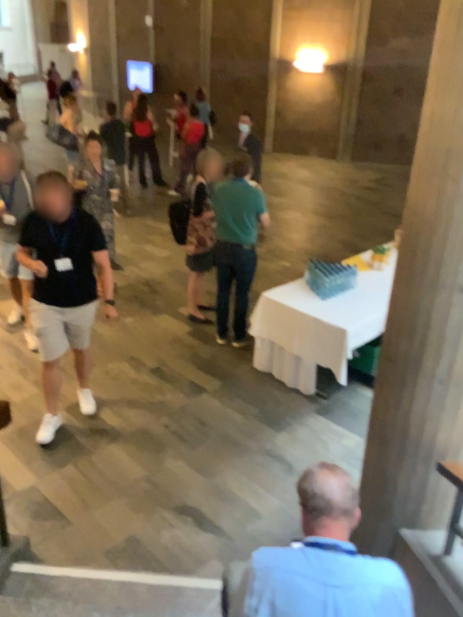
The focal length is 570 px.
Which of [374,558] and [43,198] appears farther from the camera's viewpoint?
[43,198]

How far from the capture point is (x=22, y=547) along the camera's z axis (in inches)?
119

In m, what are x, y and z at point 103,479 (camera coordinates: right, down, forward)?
(-0.82, 1.10, 3.64)

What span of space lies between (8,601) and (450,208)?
8.35ft

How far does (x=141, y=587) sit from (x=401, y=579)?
1383 mm

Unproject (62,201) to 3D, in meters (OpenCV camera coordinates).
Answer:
(-1.12, -0.72, 3.75)

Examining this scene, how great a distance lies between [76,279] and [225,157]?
1814 millimetres

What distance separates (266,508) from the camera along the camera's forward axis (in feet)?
11.5

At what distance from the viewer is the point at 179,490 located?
3595 millimetres

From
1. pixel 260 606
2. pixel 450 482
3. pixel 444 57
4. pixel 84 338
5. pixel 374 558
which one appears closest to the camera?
pixel 260 606

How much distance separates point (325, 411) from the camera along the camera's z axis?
4439 mm

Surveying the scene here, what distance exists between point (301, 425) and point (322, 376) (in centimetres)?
60

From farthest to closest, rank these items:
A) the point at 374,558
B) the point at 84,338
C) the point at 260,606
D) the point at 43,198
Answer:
1. the point at 84,338
2. the point at 43,198
3. the point at 374,558
4. the point at 260,606

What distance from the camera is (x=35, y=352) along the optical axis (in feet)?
13.5

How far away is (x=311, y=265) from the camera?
490 centimetres

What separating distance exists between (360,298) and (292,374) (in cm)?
84

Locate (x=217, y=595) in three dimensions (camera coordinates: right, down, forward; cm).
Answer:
(-7, 135, 267)

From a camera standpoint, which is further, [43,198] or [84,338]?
[84,338]

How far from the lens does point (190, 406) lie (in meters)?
4.38

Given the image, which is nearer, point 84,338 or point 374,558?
point 374,558

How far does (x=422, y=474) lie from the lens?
266cm

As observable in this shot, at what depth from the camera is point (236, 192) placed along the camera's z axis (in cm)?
481

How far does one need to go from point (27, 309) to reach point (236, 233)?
1.87 meters
